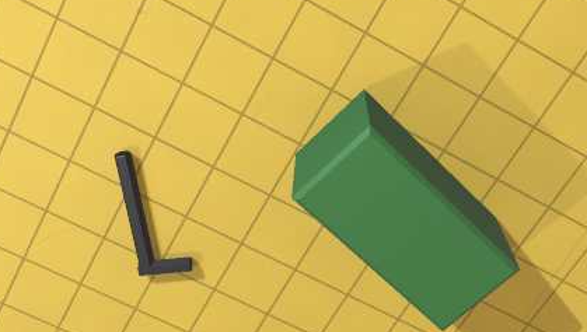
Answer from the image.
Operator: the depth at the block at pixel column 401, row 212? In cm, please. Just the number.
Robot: 20.6
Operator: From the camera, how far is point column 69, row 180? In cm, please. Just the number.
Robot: 24.6
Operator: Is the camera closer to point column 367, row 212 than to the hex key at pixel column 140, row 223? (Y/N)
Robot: Y.
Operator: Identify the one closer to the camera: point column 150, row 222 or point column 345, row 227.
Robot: point column 345, row 227
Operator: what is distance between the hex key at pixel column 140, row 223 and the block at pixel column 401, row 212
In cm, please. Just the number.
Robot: 8.9
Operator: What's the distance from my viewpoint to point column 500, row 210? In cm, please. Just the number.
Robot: 24.4
